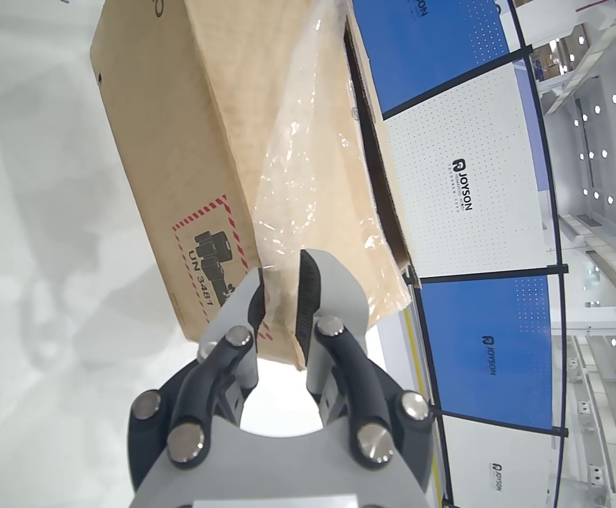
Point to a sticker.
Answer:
[210, 254]

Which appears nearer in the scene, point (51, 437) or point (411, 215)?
point (51, 437)

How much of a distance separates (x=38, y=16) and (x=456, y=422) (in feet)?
12.020

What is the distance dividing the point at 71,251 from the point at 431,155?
8.189 feet

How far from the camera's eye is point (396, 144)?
2.341 m

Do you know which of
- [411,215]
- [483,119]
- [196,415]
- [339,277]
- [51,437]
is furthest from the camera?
[411,215]

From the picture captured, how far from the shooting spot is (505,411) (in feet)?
7.633

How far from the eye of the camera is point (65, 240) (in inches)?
7.45

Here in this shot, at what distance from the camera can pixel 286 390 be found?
0.345m

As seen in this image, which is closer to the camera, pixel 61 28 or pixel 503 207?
pixel 61 28

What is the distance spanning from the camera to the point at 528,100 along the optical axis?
1.718 metres

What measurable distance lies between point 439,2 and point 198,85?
279.1cm

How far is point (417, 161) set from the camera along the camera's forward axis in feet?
7.425

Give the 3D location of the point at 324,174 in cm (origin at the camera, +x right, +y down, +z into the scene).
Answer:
(1.0, -5.3, 17.4)

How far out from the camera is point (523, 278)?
2014mm

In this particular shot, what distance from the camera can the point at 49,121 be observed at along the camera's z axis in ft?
0.614

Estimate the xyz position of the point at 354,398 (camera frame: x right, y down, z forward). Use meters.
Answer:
(0.011, 0.037, 0.065)

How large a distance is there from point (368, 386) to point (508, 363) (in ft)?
9.605
